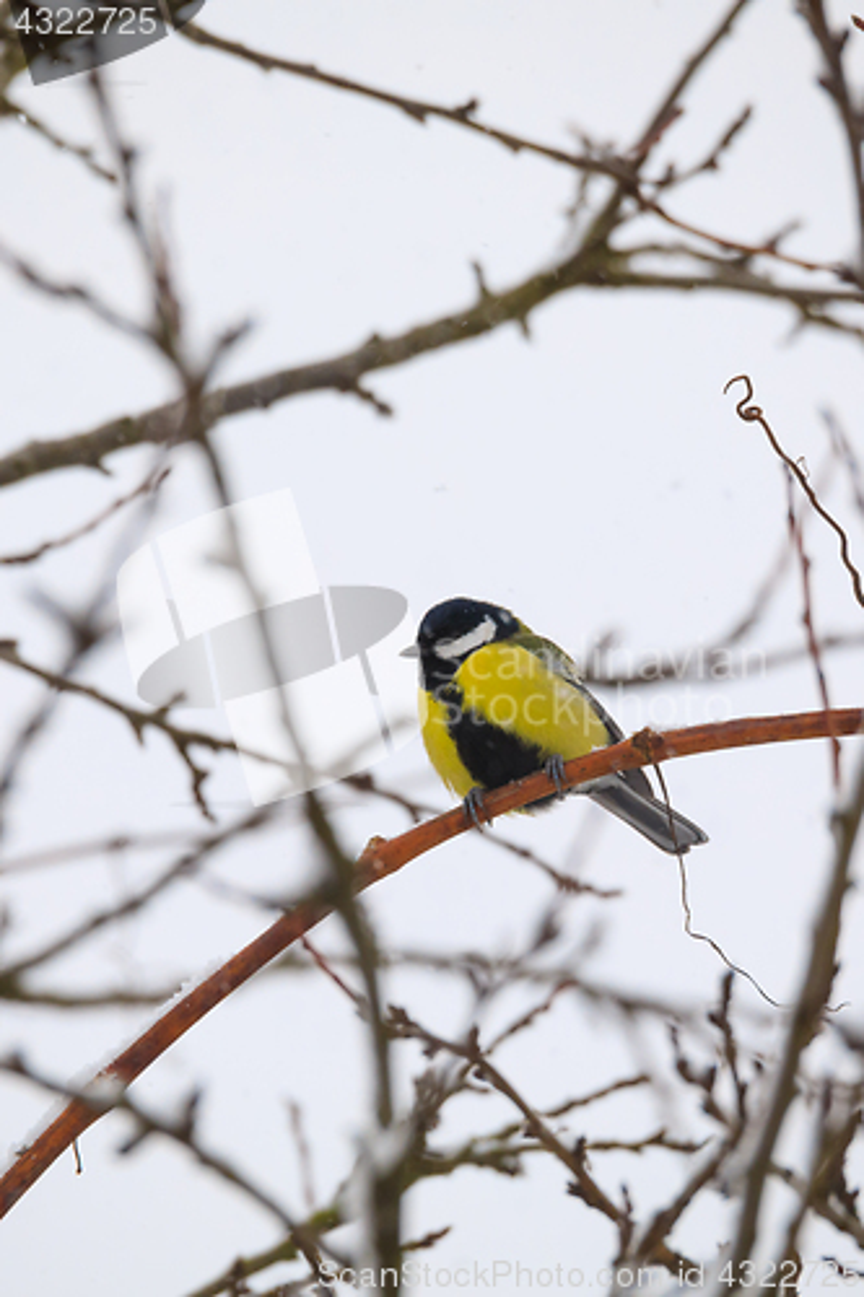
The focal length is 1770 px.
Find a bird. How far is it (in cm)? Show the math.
Pixel: (522, 717)
Endpoints: (419, 634), (688, 849)
Size in the image = √((688 - 419)² + (849 - 634)²) = 344 px
Real size ≈ 12.5 cm
Distance = focal length × real size / size in the image = 1770 × 12.5 / 344 = 64.3 cm
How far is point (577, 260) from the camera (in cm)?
60.4
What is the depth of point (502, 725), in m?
0.631
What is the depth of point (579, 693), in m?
0.651
